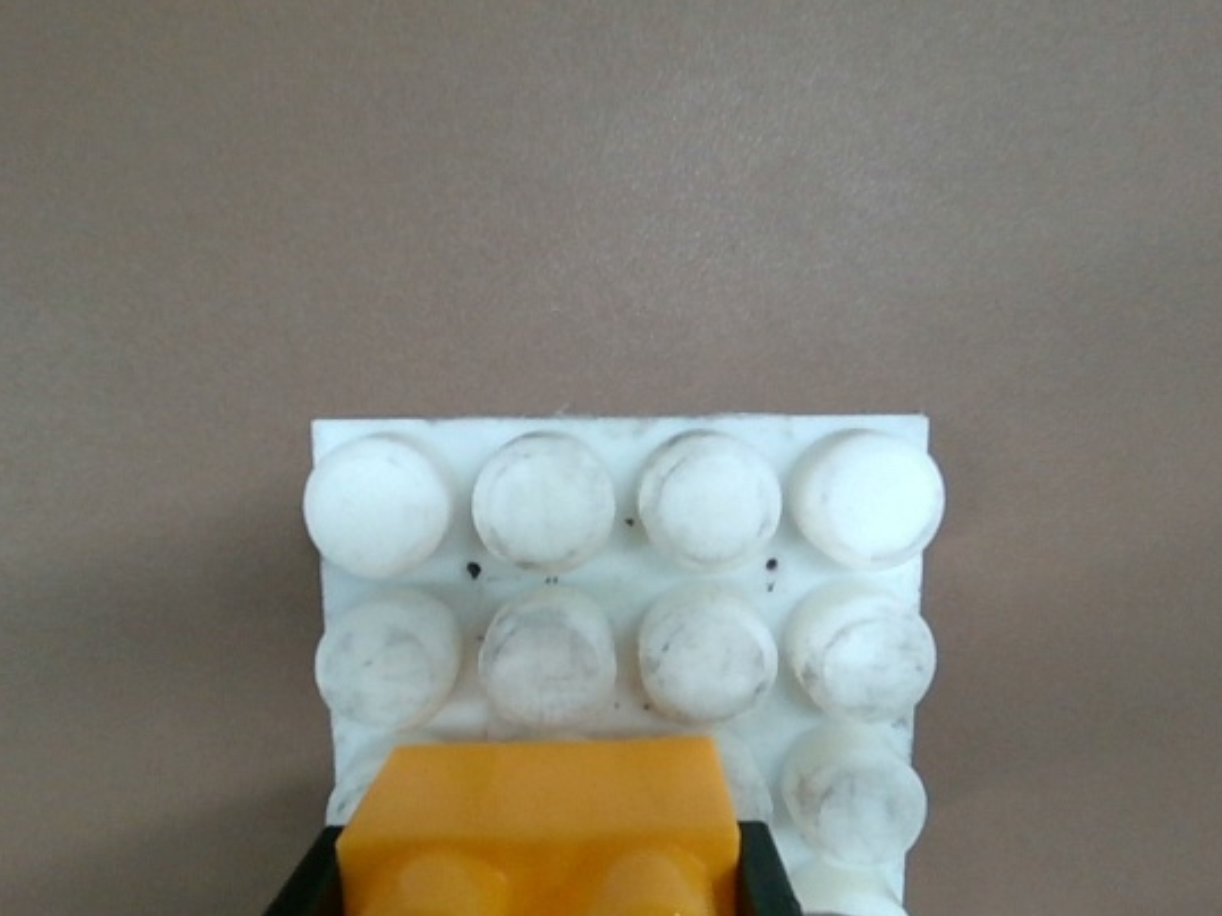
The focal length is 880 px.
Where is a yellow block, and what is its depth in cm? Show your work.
Location: (522, 876)
Opposite edges: (345, 901), (733, 901)
Size in pixels = 733 - 345 = 388 px
Actual size ≈ 6.0 cm
Depth = focal length × actual size / size in pixels = 880 × 6.0 / 388 = 13.6 cm
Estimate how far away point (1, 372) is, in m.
0.177
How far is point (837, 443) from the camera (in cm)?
16.8
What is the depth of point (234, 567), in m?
0.186
